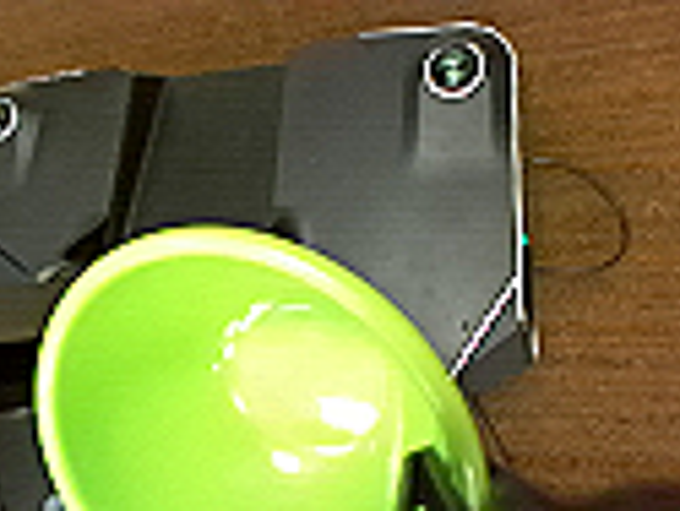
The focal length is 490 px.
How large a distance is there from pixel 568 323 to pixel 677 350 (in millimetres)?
143

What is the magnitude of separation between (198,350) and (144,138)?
492 mm

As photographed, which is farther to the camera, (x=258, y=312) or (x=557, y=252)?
(x=557, y=252)

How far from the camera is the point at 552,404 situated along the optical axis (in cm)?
56.0

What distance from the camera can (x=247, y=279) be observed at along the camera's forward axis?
14.6 cm

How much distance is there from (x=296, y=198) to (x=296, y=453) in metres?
0.342

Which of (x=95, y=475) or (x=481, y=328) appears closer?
(x=95, y=475)

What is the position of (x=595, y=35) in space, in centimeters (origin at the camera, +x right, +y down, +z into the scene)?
(30.7, -26.5, 57.0)

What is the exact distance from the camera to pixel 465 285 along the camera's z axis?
414 millimetres

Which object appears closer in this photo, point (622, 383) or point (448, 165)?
point (448, 165)

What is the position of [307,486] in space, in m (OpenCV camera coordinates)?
(-0.010, 0.074, 0.159)

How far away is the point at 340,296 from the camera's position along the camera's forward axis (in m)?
0.111

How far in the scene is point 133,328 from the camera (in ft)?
0.497

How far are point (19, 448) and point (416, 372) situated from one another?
561 mm

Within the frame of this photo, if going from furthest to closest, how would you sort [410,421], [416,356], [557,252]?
[557,252] > [410,421] > [416,356]

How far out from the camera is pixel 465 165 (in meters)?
0.435

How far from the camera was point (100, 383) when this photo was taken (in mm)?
151

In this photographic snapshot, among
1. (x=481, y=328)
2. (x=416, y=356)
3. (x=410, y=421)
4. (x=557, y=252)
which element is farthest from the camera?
(x=557, y=252)

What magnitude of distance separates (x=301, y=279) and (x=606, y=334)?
20.94 inches

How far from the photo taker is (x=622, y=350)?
55.0 cm

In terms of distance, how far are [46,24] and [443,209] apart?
0.804 meters

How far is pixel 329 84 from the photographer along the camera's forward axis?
0.495 metres

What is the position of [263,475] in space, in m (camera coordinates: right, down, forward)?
(-0.024, 0.072, 0.162)
